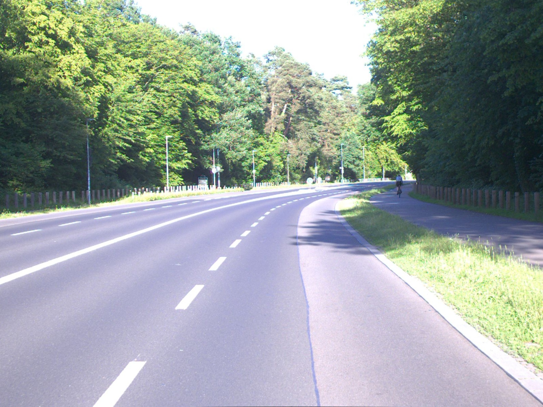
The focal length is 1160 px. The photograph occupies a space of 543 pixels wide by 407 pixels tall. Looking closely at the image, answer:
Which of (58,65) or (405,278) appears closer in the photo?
(405,278)

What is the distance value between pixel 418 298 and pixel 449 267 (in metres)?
4.14

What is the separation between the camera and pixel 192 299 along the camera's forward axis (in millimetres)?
14308

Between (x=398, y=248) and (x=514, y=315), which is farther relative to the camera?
(x=398, y=248)

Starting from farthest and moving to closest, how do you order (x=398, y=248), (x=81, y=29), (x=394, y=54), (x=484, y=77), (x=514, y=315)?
(x=81, y=29)
(x=394, y=54)
(x=484, y=77)
(x=398, y=248)
(x=514, y=315)

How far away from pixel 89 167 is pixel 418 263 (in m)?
60.1

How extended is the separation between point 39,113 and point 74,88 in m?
3.01

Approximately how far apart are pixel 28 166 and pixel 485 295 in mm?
53521

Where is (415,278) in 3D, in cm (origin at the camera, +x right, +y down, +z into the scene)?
(215, 112, 1736)

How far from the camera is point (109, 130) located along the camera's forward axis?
7863cm

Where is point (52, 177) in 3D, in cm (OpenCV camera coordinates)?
(-1286, -150, 6845)

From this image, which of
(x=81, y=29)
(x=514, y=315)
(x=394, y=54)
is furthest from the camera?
(x=81, y=29)

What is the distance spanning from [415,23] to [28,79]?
26.0 meters

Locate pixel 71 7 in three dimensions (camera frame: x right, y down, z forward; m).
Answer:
(-13.28, -12.97, 77.50)

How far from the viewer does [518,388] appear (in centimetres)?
861

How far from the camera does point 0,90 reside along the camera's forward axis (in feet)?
202

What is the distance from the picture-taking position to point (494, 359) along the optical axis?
32.6 feet

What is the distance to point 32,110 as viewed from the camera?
72.1 metres

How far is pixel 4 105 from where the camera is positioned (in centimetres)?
6466

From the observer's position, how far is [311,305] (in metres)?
13.8

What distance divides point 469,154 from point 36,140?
80.8ft

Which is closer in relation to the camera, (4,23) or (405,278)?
(405,278)

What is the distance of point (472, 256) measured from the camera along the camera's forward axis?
19.7m
